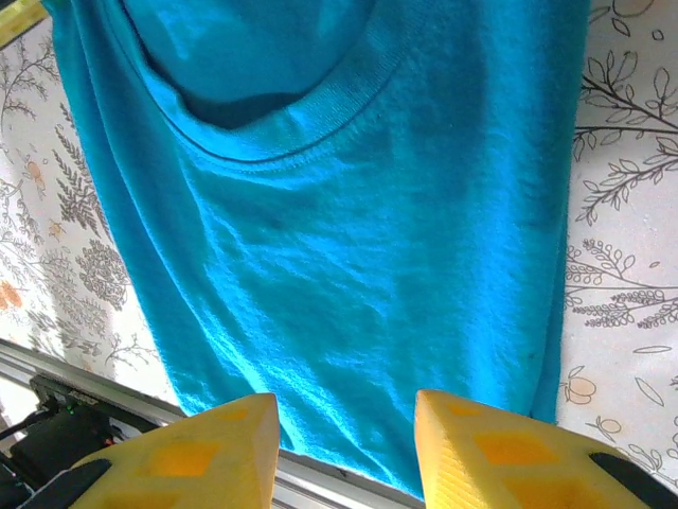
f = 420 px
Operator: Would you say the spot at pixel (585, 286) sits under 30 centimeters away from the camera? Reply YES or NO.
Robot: YES
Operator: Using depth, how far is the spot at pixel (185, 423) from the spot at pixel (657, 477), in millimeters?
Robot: That's roughly 187 millimeters.
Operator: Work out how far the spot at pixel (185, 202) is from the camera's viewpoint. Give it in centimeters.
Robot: 19.7 centimeters, roughly.
